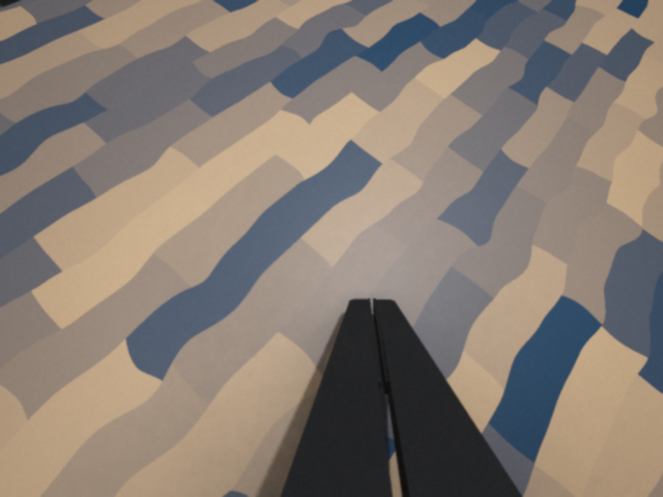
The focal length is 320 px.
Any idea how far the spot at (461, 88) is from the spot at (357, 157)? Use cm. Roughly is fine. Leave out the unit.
8
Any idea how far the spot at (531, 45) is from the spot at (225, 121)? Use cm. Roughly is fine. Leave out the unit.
20
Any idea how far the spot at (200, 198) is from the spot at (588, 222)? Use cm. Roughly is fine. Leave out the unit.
18
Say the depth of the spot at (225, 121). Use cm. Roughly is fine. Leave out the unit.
15
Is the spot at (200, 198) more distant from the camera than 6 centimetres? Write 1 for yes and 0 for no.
1
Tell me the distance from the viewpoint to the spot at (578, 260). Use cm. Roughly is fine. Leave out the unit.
14
